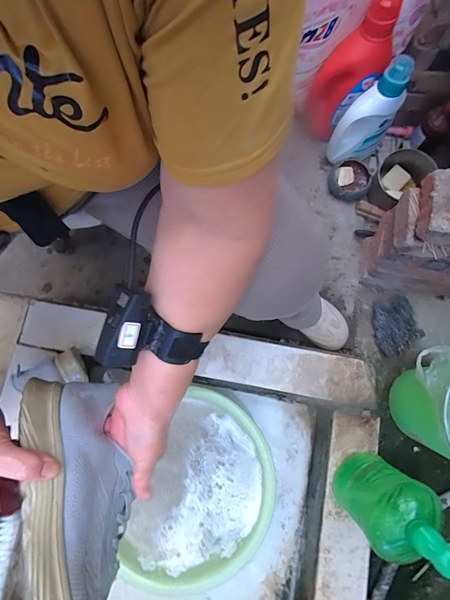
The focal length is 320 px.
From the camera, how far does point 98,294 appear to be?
2.532 feet

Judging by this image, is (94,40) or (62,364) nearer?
(94,40)

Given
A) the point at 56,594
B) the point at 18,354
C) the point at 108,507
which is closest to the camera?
the point at 56,594

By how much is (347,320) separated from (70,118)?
0.699 m

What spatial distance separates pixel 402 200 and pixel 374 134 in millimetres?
243

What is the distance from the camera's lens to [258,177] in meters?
0.235

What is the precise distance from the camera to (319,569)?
0.580 metres

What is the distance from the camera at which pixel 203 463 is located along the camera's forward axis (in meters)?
0.646

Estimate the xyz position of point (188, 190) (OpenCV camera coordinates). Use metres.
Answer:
(-0.029, -0.087, 0.251)

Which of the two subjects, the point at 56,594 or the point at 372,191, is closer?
the point at 56,594

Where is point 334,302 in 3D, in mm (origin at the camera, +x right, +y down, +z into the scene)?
(263, 7, 763)

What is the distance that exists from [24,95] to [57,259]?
685 mm

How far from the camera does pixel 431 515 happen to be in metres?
0.454

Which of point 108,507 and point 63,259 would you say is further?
point 63,259

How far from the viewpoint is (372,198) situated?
30.53 inches

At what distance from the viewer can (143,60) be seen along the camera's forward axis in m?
0.174

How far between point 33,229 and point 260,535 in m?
0.629

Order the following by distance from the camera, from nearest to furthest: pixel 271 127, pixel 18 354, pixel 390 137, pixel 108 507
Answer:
pixel 271 127, pixel 108 507, pixel 18 354, pixel 390 137

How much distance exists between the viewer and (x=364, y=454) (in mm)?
609

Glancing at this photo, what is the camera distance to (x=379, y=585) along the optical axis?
63.9 cm

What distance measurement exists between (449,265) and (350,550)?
564 mm

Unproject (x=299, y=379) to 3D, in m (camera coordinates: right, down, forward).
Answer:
(0.151, 0.162, 0.645)

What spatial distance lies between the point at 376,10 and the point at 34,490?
2.922 ft
